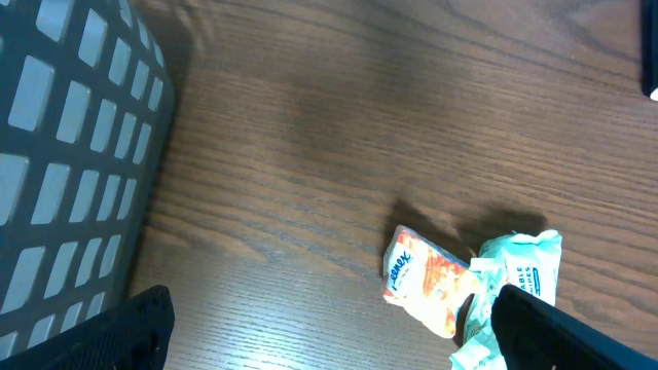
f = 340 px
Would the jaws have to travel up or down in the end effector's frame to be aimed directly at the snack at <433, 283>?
Down.

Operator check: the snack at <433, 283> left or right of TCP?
Right.

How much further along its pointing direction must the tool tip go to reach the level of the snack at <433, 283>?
9.5 cm.

